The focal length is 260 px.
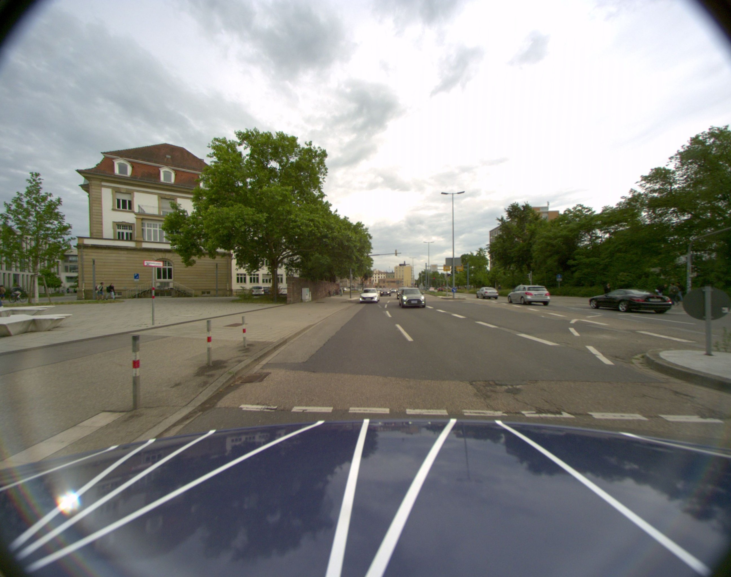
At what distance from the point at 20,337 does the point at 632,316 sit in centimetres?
2409

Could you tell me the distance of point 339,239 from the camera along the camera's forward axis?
76.4 feet

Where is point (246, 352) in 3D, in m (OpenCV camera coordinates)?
(-2.97, 1.51, 6.33)

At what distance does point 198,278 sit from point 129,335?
29.0 meters

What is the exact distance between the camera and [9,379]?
14.4 feet

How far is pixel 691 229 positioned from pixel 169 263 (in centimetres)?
5579

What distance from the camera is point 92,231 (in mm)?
34987

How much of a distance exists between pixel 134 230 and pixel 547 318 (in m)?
44.3

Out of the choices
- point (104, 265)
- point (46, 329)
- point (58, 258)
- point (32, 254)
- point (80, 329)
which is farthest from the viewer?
point (104, 265)

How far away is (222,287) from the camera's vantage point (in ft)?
114

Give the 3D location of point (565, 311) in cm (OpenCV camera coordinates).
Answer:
(1172, 119, 1518)

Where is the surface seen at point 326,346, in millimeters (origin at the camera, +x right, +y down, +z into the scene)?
(-1179, 1608, 7486)

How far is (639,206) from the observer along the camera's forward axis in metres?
26.8

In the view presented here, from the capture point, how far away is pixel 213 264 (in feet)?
112

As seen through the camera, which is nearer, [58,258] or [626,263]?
[58,258]

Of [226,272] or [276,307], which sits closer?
[276,307]

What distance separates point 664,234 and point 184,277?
185 ft

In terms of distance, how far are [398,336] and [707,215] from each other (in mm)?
34234

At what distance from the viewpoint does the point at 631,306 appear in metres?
13.8

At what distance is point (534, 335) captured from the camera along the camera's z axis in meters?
8.27

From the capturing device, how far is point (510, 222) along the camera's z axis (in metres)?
50.6

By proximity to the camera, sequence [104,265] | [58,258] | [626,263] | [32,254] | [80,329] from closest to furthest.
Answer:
[80,329] < [32,254] < [58,258] < [104,265] < [626,263]

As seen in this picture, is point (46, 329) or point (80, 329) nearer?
point (46, 329)
